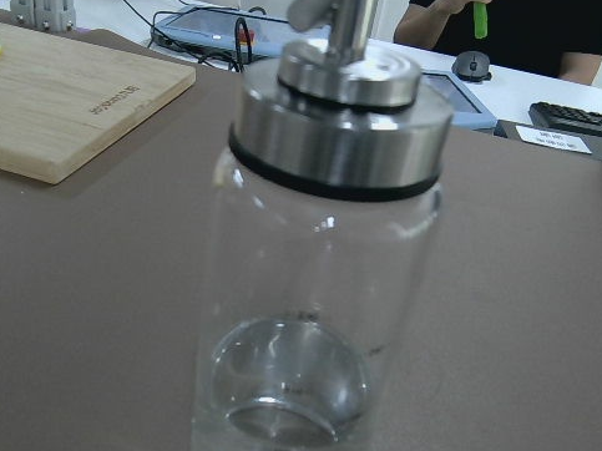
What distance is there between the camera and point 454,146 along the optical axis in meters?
0.551

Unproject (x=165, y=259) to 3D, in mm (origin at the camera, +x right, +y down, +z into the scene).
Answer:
(-80, 20, 337)

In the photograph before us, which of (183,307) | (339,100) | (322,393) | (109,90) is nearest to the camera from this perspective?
(339,100)

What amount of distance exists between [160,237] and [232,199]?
0.233 m

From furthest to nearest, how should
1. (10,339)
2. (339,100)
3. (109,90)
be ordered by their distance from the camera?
(109,90) > (10,339) > (339,100)

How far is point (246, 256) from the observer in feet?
0.447

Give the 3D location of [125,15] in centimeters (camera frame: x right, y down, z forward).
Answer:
(-35.0, -41.8, 114.2)

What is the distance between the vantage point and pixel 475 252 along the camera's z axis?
400 millimetres

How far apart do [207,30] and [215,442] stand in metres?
0.966

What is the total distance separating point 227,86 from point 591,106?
0.771 m

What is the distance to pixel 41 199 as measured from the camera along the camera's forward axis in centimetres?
36.8

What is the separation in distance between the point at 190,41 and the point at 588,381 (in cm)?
84.6

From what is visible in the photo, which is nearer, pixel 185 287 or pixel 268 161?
pixel 268 161

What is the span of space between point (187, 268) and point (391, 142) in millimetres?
234

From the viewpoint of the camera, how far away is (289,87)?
127 mm

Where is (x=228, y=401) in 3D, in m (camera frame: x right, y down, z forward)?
(-0.020, 0.050, 0.161)

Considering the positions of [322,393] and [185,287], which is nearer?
[322,393]

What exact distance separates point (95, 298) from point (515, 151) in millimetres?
421

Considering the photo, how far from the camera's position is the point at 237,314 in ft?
0.479

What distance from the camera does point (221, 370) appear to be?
0.159 m

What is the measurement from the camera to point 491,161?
1.747 feet

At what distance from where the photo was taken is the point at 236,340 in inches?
5.89

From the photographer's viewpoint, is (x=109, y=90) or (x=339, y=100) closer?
(x=339, y=100)
